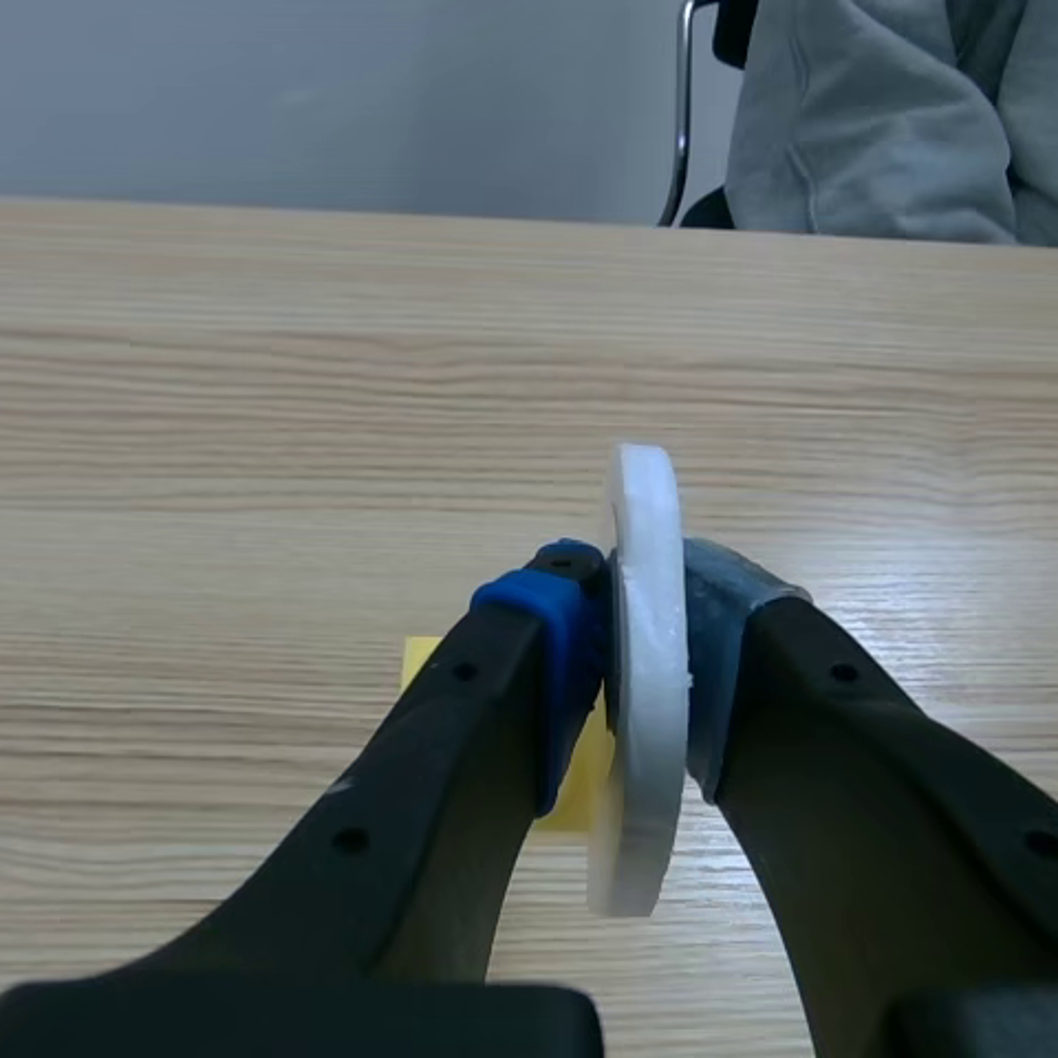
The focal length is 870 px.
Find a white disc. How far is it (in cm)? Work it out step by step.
Pixel: (644, 530)
Edges: (631, 915), (658, 448)
Size in pixels = sqrt((658 - 631)**2 + (915 - 448)**2) = 468 px
Real size ~ 6.0 cm
Depth = focal length * real size / size in pixels = 870 * 6.0 / 468 = 11.2 cm
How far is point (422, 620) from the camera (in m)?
0.234
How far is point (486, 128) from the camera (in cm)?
86.4
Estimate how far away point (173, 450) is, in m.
0.263
